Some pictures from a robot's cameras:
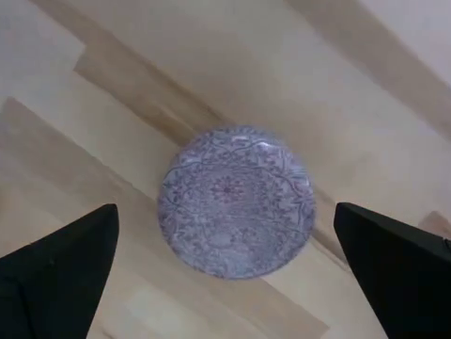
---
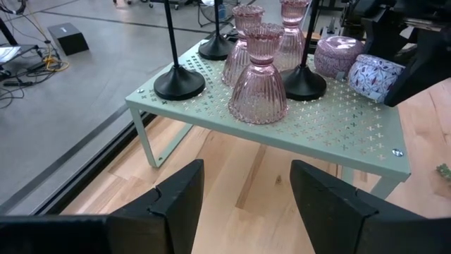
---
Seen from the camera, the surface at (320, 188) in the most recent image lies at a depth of 8 cm.
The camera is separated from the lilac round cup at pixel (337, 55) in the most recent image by 30 cm.
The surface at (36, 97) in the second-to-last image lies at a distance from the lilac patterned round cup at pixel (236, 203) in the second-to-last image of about 11 cm.
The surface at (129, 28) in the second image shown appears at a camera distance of 338 cm.
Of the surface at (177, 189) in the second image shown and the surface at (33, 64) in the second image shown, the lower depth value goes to the surface at (177, 189) in the second image shown.
